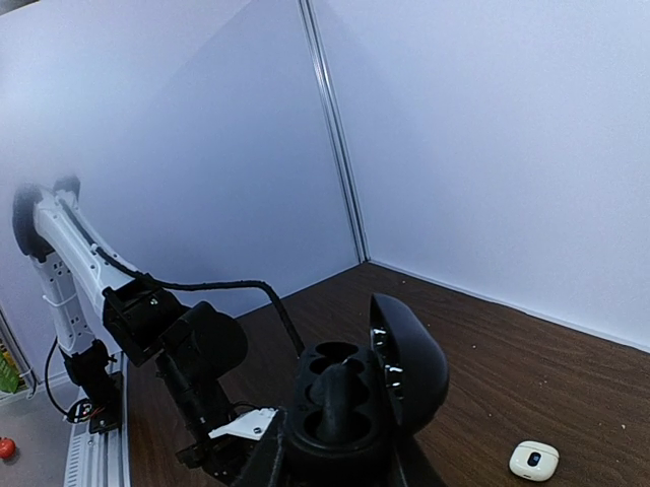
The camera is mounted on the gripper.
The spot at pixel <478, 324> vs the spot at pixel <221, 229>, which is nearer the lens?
The spot at pixel <478, 324>
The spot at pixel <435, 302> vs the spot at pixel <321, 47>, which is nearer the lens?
The spot at pixel <435, 302>
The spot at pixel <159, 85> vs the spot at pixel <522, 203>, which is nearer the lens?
The spot at pixel <522, 203>
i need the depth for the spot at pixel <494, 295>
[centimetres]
64.4 cm
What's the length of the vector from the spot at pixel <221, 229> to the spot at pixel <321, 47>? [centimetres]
57.7 cm
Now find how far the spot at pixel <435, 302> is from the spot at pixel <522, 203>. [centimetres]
27.4 cm
